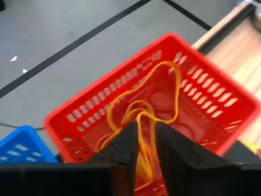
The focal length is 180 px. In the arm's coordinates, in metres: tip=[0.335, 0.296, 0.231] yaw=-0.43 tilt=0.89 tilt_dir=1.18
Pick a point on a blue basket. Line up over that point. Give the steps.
Blue basket: pixel (5, 158)
Spot straight below the gripper: (145, 157)
Gap right in the image ≈ -0.115 m
Gap up in the image ≈ -0.008 m
Image right, in the arm's axes = (cos(yaw), sin(yaw)) = (cos(-0.43), sin(-0.43)) = (0.909, -0.417)
Image up, in the arm's axes = (-sin(yaw), cos(yaw)) = (0.417, 0.909)
Move = gap right × image right + gap up × image up = -0.115 × (0.909, -0.417) + (-0.008) × (0.417, 0.909) = (-0.108, 0.041) m
New position = tip + move = (0.335, 0.296) + (-0.108, 0.041) = (0.227, 0.337) m
Length of the move = √((-0.108)² + 0.041²) = 0.116 m
Lined up already (within 0.02 m)? 0.116 ≥ 0.02, so no
